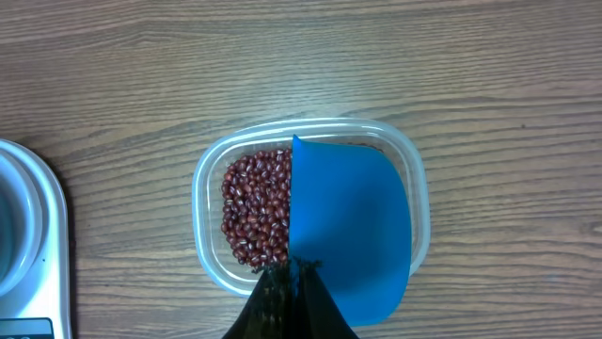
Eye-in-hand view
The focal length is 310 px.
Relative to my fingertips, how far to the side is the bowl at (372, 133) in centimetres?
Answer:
5.0 to the right
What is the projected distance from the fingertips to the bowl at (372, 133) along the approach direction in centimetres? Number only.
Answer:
13.0
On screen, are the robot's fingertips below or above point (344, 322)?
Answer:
above
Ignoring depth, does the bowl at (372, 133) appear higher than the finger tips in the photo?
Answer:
yes
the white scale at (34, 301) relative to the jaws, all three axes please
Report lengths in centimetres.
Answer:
23.3 to the left / 14.6 down / 11.9 forward
